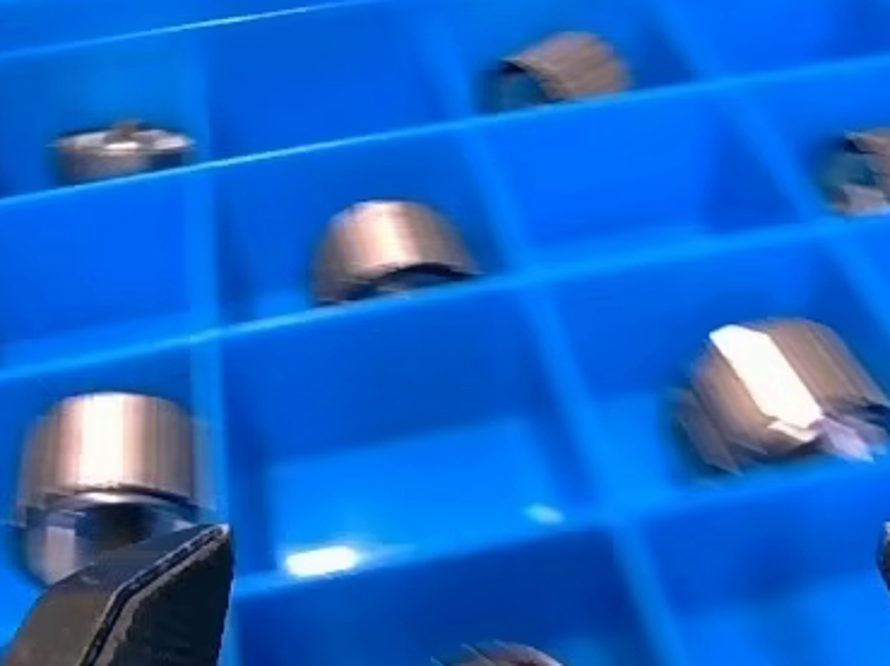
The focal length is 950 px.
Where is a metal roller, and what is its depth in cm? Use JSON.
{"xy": [109, 484], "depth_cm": 14.2}
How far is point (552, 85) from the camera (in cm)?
19.8
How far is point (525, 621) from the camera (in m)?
0.145
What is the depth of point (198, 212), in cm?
17.9
